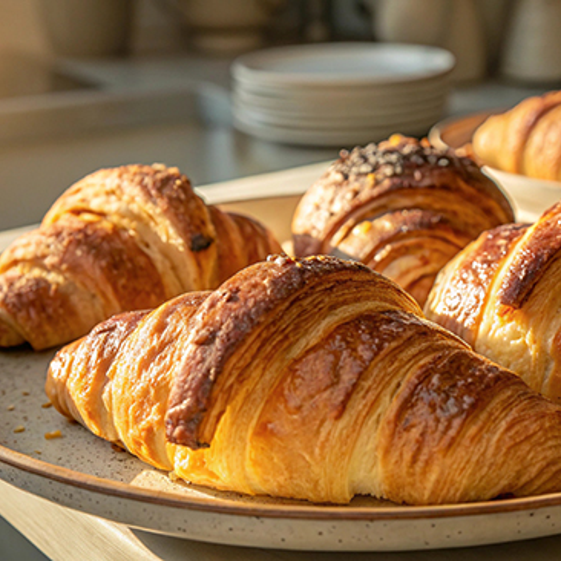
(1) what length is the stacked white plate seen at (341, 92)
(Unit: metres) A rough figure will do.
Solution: about 0.15 metres
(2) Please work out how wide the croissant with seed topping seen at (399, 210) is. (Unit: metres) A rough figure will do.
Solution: about 0.09 metres
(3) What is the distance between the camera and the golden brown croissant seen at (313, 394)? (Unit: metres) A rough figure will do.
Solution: about 0.44 metres
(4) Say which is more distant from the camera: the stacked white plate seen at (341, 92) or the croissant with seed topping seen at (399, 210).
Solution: the stacked white plate
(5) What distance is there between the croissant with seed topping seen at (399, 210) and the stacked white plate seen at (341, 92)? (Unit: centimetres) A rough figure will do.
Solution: about 36 centimetres
